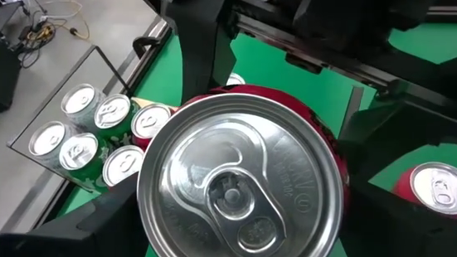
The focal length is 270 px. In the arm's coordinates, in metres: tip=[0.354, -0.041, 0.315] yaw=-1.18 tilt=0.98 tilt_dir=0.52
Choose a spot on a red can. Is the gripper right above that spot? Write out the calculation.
Red can: pixel (282, 97)
Spot straight below the gripper: (242, 178)
Error right in the image ≈ 0.017 m
Error up in the image ≈ 0.003 m
Image right, in the arm's axes = (cos(yaw), sin(yaw)) = (cos(-1.18), sin(-1.18)) = (0.381, -0.925)
Image up, in the arm's axes = (-sin(yaw), cos(yaw)) = (0.925, 0.381)
Move = error right × image right + error up × image up = 0.017 × (0.381, -0.925) + 0.003 × (0.925, 0.381) = (0.009, -0.015) m
Target = tip + move = (0.354, -0.041) + (0.009, -0.015) = (0.363, -0.056) m
Length of the move = √(0.009² + (-0.015)²) = 0.017 m
Lined up (within 0.02 m)? 0.017 < 0.02, so yes
